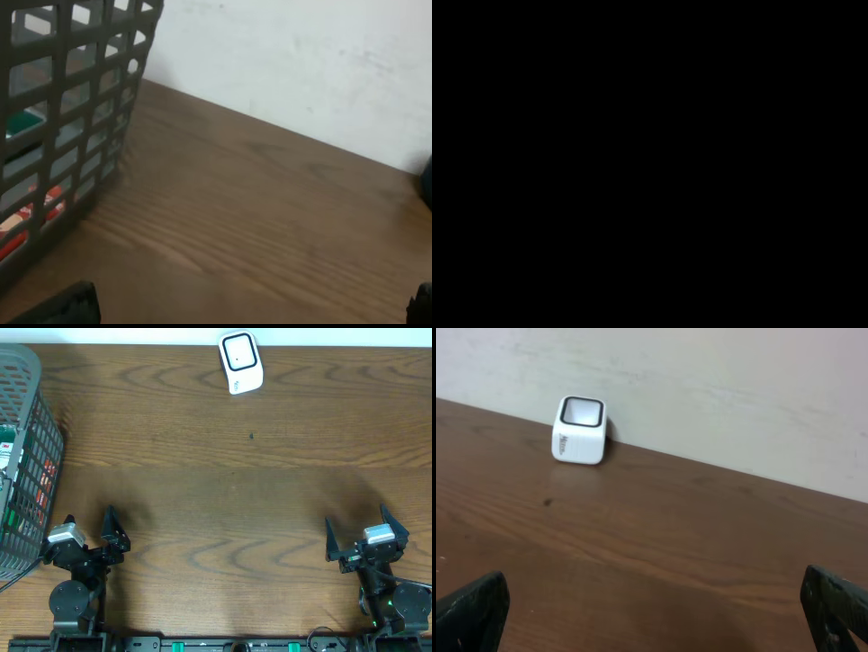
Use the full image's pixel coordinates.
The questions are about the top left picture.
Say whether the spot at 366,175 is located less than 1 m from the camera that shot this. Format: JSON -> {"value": true}
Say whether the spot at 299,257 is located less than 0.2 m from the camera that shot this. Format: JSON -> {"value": false}
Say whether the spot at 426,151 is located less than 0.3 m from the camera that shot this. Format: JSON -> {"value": false}
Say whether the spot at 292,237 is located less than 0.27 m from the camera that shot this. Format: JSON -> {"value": false}
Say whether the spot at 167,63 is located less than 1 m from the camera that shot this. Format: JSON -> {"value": true}
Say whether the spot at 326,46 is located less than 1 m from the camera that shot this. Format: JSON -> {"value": true}
